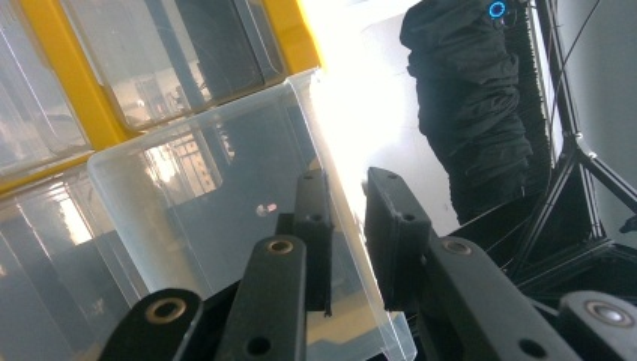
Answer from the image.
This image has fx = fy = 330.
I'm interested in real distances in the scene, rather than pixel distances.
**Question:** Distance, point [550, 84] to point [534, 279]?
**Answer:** 0.728 meters.

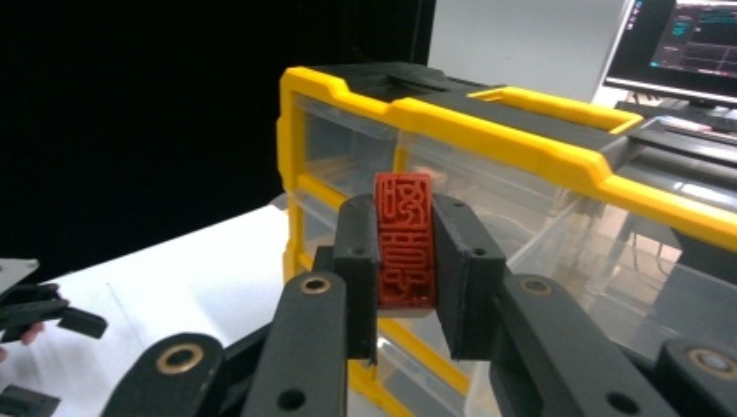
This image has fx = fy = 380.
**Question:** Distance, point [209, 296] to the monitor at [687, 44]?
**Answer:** 1.571 meters.

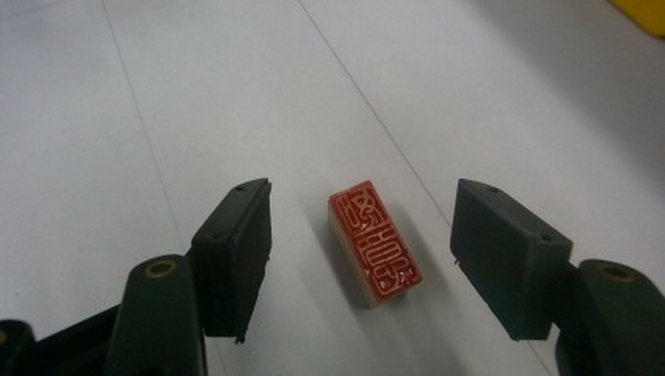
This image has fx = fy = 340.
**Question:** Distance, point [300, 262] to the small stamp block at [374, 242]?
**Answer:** 0.034 meters.

